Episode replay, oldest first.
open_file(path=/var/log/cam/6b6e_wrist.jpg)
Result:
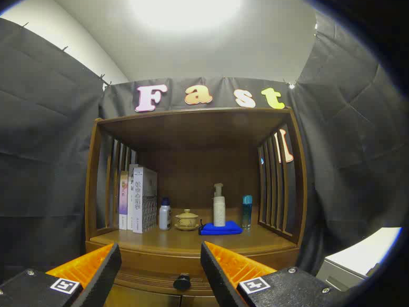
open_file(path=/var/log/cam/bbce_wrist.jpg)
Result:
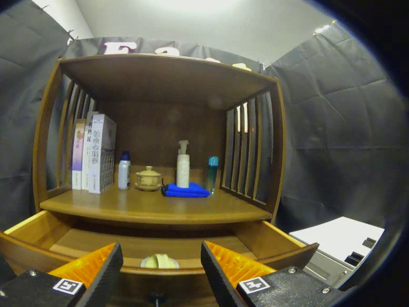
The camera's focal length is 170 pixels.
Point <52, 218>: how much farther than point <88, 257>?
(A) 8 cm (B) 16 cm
B
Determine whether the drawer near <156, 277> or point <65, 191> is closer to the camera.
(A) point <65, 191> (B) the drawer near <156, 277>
B
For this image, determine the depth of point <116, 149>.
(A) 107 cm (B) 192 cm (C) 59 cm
C
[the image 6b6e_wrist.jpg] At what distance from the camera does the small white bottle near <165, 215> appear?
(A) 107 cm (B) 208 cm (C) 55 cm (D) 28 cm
C
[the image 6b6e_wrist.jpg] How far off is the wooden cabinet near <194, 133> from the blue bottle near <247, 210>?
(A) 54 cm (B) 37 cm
B
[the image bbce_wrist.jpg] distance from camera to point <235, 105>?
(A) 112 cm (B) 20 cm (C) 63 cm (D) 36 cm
C
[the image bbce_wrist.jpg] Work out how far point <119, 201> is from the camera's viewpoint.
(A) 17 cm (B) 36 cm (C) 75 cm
B
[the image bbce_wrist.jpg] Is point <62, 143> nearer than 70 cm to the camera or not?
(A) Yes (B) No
A
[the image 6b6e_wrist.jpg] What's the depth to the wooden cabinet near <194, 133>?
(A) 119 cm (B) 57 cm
B
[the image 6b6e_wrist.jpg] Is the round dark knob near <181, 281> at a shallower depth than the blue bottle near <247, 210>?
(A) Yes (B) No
A
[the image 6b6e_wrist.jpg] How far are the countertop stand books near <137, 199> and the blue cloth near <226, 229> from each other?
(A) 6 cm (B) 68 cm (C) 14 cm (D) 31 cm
D
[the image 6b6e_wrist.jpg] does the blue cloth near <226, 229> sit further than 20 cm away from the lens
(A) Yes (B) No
A
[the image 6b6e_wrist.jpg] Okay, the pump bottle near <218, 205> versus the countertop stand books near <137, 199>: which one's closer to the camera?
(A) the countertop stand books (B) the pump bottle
A
